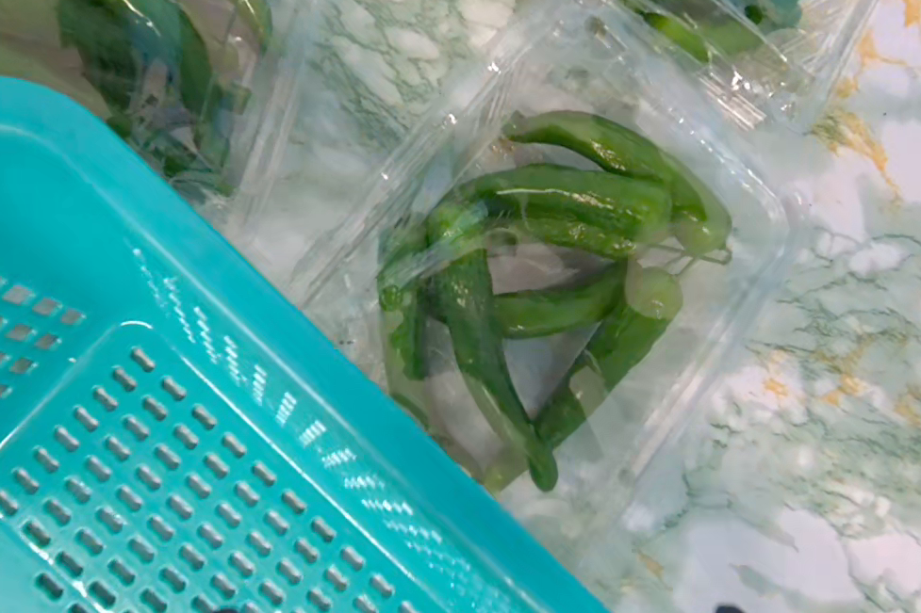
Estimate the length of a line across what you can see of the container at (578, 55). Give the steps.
Actual size ~ 16.8 cm
Edges: (424, 123), (706, 389)
Size in the image = sqrt((706 - 424)**2 + (389 - 123)**2) = 388 px
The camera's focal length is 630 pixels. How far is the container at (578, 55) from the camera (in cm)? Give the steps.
Depth = focal length * actual size / size in the image = 630 * 16.8 / 388 = 27.3 cm
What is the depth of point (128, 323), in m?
0.23
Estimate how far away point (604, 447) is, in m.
0.27
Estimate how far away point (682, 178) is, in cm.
27.5
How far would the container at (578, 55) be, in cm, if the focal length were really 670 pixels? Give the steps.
Depth = focal length * actual size / size in the image = 670 * 16.8 / 388 = 29.0 cm
